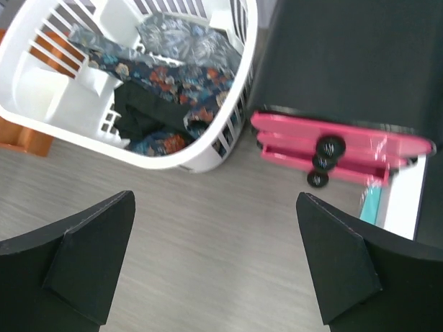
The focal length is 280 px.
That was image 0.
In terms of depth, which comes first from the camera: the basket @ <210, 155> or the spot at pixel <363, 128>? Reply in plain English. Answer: The spot at pixel <363, 128>, it seems.
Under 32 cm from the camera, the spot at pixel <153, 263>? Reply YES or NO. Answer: NO
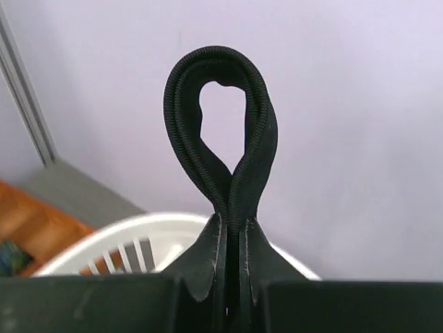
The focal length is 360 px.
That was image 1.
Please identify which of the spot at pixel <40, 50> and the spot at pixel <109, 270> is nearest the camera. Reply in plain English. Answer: The closer one is the spot at pixel <109, 270>.
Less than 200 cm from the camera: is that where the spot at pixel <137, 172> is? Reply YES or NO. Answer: YES
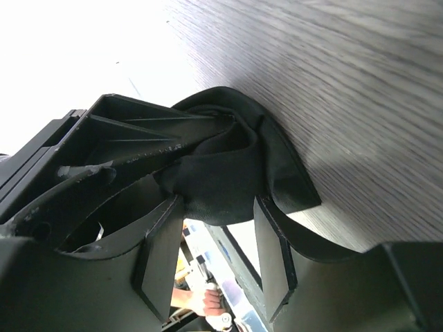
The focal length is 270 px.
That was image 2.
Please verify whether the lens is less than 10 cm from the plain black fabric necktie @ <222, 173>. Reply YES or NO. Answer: NO
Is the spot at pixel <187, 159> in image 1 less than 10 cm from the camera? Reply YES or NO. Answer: NO
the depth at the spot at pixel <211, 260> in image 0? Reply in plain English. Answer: That's 45.0 cm.
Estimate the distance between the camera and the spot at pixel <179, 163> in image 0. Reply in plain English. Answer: Estimated at 32.9 cm.
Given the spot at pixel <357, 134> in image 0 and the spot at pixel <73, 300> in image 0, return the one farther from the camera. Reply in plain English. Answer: That would be the spot at pixel <357, 134> in image 0.
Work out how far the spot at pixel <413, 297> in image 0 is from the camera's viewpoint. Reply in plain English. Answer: Close to 6.2 cm.
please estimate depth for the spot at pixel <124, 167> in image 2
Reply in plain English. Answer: Close to 12.4 cm.
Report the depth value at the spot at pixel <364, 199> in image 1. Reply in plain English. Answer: The camera is 39.5 cm from the spot at pixel <364, 199> in image 1.
